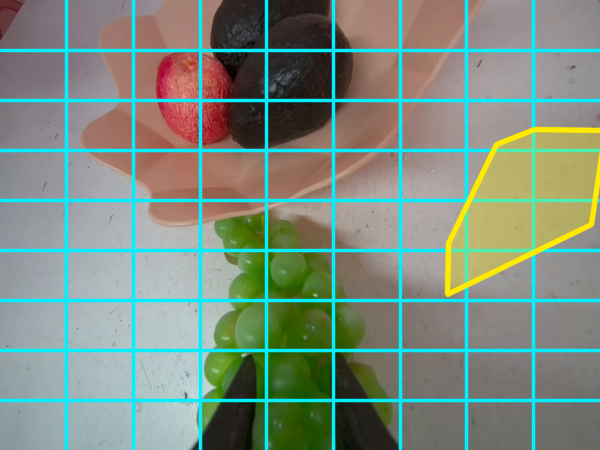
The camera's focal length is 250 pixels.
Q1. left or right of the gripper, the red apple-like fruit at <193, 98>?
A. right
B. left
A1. B. left

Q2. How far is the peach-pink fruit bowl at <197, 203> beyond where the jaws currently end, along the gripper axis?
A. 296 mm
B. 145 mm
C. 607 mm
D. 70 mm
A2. D. 70 mm

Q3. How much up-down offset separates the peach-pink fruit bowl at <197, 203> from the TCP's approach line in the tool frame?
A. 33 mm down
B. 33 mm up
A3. B. 33 mm up

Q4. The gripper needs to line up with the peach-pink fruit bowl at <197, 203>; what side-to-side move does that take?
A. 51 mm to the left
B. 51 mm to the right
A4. A. 51 mm to the left

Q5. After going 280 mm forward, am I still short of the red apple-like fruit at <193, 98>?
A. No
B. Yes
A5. A. No

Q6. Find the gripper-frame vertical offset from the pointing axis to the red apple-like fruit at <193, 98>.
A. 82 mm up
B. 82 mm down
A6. A. 82 mm up

